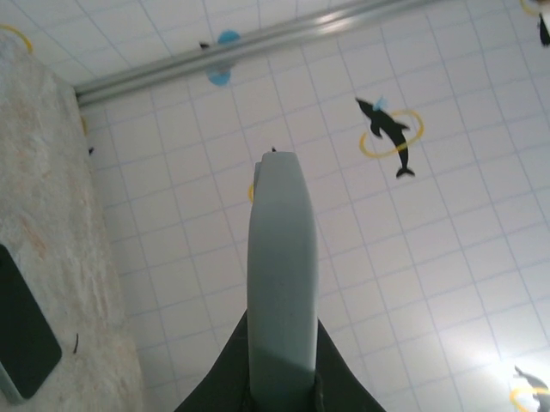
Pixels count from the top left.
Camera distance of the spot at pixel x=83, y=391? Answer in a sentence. The scene depth at the spot at pixel x=83, y=391 is 0.404 m.
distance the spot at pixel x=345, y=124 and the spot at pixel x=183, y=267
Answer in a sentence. The vector from the spot at pixel x=345, y=124 to the spot at pixel x=183, y=267 has a length of 0.423 m.
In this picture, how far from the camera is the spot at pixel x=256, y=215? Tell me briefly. The depth of the spot at pixel x=256, y=215 is 0.064 m.
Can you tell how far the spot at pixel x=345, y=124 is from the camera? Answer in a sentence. Measured from the camera, the spot at pixel x=345, y=124 is 0.671 m away.
